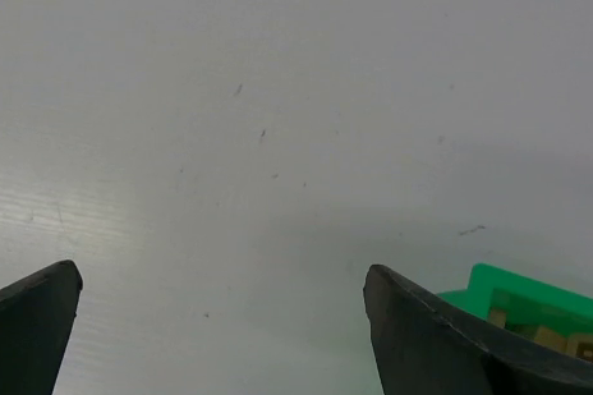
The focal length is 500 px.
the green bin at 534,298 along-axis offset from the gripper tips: 3.9 centimeters
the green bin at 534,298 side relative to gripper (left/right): right
